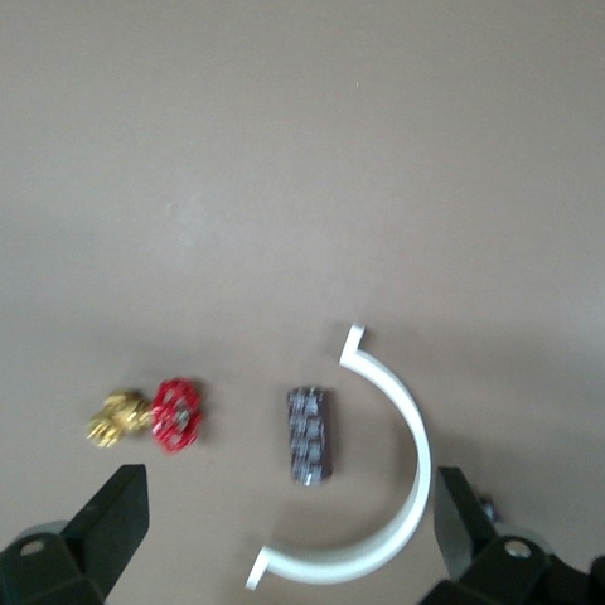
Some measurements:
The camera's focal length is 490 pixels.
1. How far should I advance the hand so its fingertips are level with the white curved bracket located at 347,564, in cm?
I'd say 16.3 cm.
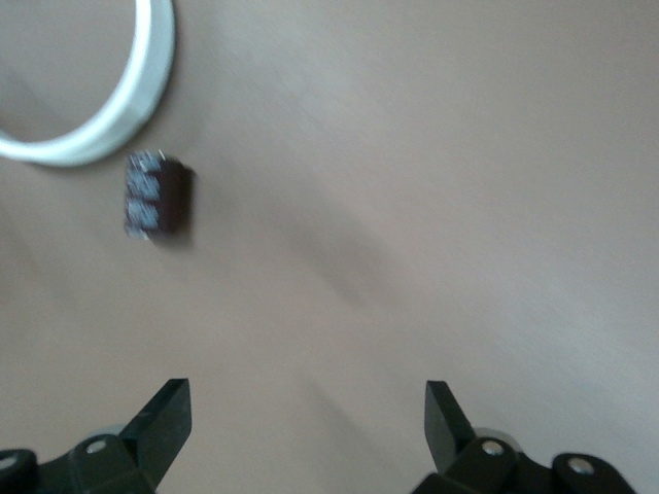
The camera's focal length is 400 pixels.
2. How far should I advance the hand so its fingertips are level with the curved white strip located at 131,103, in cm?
I'd say 7.7 cm.
